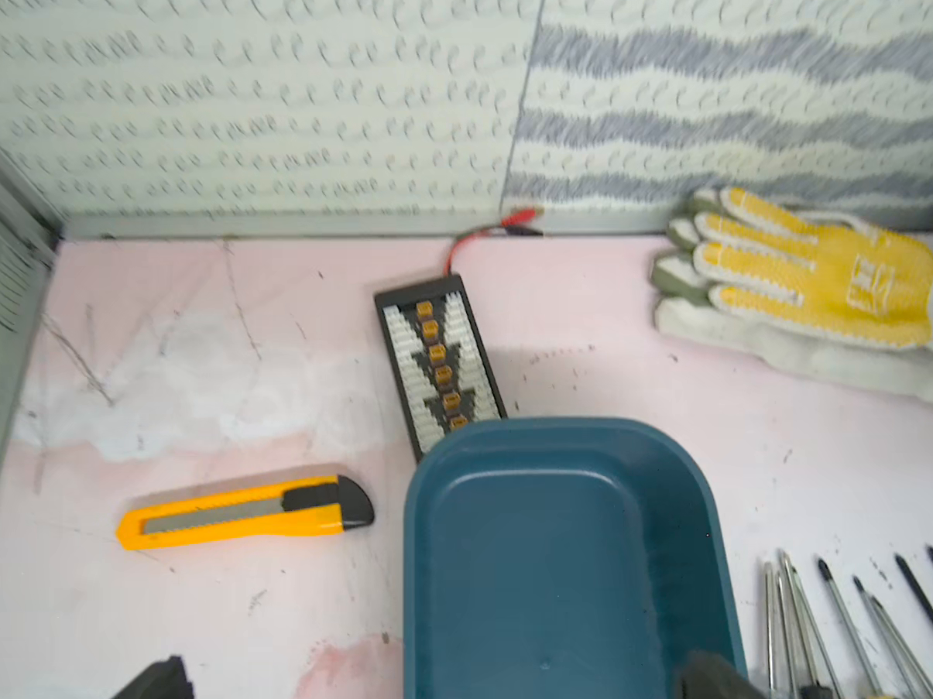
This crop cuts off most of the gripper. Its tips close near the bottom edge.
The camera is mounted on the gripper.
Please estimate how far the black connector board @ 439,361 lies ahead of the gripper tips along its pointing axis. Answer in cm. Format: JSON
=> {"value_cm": 27.5}
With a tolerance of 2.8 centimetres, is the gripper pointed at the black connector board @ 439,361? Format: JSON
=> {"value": false}
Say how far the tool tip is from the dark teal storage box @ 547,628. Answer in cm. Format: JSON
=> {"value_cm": 23.2}
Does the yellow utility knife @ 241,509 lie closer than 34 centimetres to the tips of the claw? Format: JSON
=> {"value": true}
